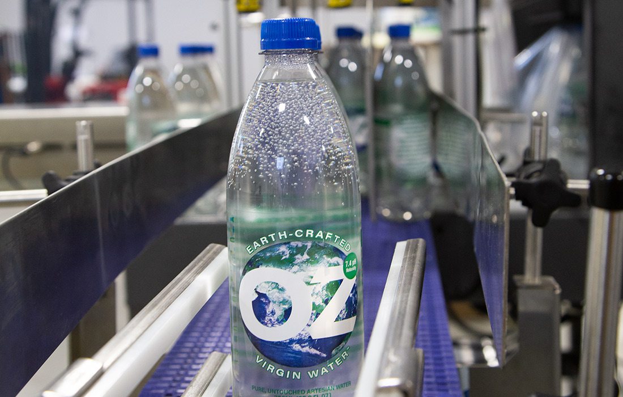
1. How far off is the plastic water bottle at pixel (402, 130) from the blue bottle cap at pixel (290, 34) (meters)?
Best guess: 0.51 m.
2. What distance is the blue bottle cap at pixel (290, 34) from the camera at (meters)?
About 0.54 m.
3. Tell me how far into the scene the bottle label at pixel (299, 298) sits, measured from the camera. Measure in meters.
About 0.53 m from the camera.
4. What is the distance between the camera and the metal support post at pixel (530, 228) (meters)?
Maybe 0.73 m.
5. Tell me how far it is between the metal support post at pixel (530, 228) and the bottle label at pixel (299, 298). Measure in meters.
My estimate is 0.26 m.
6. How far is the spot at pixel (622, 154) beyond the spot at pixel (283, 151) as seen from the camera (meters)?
Looks like 0.58 m.
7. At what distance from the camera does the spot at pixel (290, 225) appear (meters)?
0.55 m, roughly.
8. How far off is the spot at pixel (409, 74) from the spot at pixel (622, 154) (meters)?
approx 0.26 m
